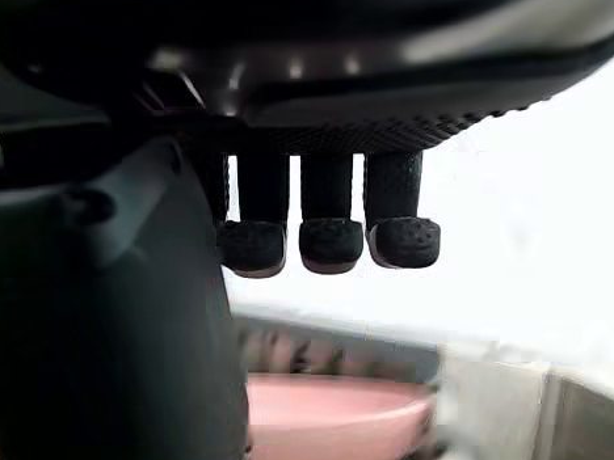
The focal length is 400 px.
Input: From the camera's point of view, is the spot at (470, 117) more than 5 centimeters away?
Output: yes
